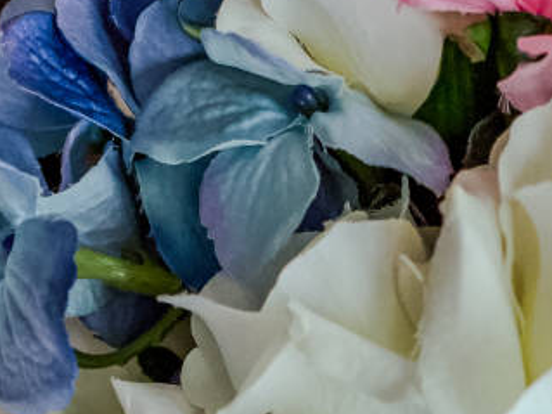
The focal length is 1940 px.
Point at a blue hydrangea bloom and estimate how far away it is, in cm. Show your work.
Pixel: (265, 148)
Edges: (137, 151), (442, 141)
Apparent size = √((442 - 137)² + (151 - 141)²) = 305 px
Real size ≈ 6.1 cm
Distance from the camera = focal length × real size / apparent size = 1940 × 6.1 / 305 = 38.8 cm
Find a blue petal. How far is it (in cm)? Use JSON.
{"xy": [32, 323], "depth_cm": 38.2}
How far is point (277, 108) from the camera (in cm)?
38.6
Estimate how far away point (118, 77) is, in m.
0.402
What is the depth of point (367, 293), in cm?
35.0
